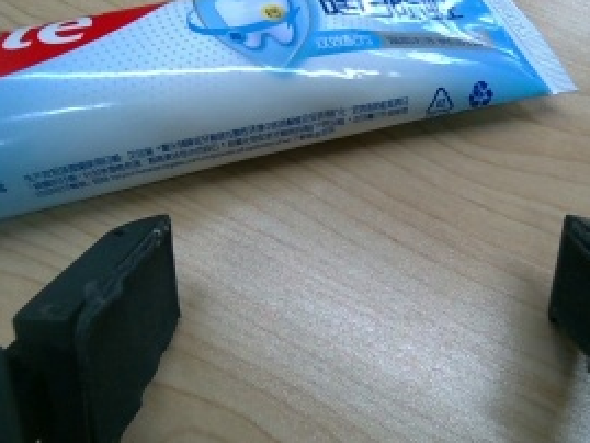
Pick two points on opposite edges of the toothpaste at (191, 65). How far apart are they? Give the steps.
True span ≈ 3.8 cm
Endpoints: (177, 0), (214, 162)
Apparent span = sqrt((214 - 177)^2 + (162 - 0)^2) = 166 px
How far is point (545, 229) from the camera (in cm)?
11.3
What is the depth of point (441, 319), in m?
0.103
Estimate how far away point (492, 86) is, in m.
0.117
